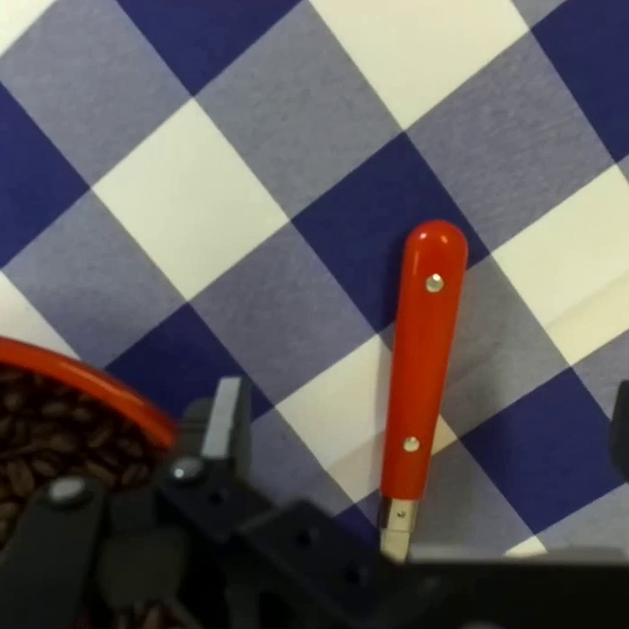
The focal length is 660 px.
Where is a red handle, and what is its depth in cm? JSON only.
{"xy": [437, 247], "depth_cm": 18.9}
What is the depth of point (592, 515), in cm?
22.2
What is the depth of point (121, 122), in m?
0.195
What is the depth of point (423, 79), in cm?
18.6
